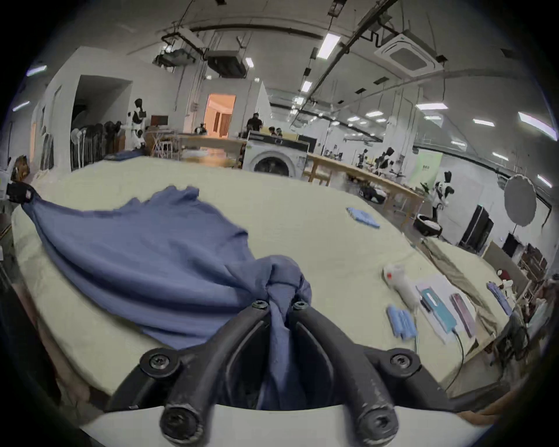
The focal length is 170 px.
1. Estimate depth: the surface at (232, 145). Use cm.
152.5 centimetres.
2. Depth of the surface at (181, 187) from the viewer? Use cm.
Somewhere near 53.6 centimetres.
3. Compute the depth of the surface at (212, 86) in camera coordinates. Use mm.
It's 4505 millimetres away.
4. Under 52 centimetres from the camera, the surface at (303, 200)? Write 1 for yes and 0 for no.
0
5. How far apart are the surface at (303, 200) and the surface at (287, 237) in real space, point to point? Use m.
0.331 metres
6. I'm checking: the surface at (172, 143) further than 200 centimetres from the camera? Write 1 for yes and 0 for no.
1
